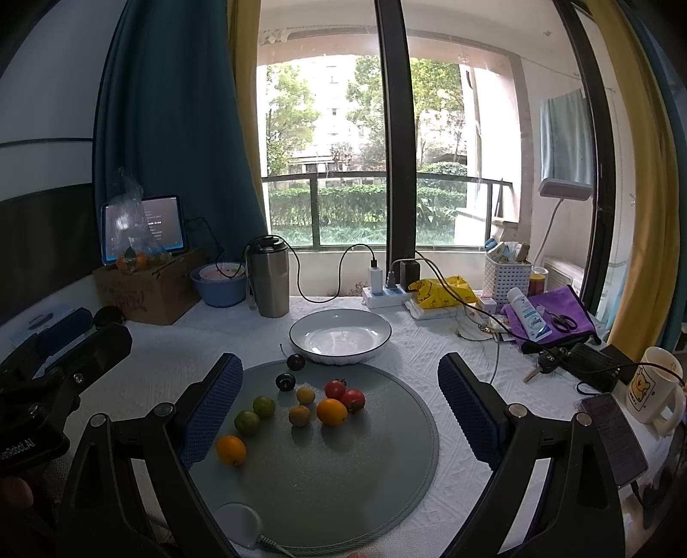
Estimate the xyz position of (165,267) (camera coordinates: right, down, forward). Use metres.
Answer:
(-0.384, -0.030, 0.490)

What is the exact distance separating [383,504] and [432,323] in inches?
15.12

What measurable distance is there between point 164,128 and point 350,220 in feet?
5.597

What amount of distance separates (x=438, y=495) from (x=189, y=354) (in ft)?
1.473

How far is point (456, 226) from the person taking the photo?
2129 millimetres

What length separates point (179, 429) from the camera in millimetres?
61

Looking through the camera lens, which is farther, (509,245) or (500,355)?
(509,245)

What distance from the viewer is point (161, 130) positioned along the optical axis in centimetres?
52.5

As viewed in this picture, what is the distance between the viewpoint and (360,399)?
299 millimetres

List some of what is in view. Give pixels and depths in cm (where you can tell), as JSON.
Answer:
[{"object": "empty white bowl", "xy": [340, 336], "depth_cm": 48.0}, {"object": "steel tumbler", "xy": [269, 277], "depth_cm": 53.9}, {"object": "power strip", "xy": [386, 294], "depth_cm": 60.8}, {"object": "tablet", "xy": [165, 222], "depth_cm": 59.1}, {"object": "round grey mat", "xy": [343, 464], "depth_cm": 23.1}, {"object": "mug", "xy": [654, 391]}]

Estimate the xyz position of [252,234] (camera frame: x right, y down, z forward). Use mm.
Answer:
(-209, -111, 602)

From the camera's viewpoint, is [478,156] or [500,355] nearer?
[500,355]

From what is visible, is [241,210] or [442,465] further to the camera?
[241,210]

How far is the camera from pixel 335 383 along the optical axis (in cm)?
32.7

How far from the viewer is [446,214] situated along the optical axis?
2103 mm

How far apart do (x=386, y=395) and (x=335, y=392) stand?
7.2cm

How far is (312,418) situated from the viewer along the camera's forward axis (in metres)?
0.297

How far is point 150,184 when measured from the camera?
0.576 meters
